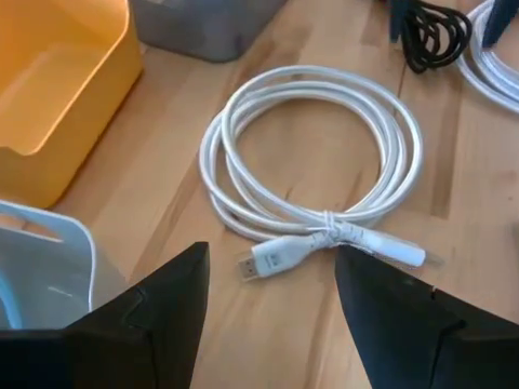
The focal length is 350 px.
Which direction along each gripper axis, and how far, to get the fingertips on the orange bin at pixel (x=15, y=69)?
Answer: left by 22.4cm, up by 5.7cm, forward by 25.1cm
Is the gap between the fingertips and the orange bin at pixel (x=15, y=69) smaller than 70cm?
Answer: yes
